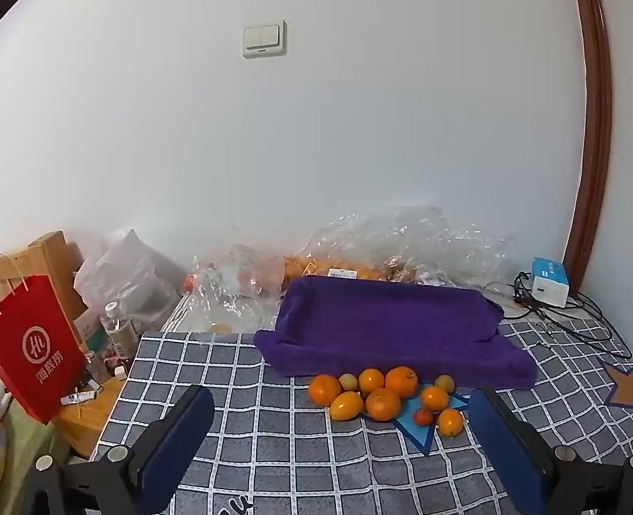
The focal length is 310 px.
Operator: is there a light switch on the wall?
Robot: yes, there's a white one up on the wall.
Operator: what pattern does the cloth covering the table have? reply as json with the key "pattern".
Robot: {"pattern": "checked"}
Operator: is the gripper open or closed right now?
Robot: it's open, with its two fingers spread wide apart.
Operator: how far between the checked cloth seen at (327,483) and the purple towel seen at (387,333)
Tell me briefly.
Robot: Somewhere around 26.7 centimeters.
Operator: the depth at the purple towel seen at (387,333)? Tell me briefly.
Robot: Looks like 46.6 centimeters.
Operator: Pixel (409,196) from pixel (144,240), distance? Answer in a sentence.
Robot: It comes to 65.9 centimeters.
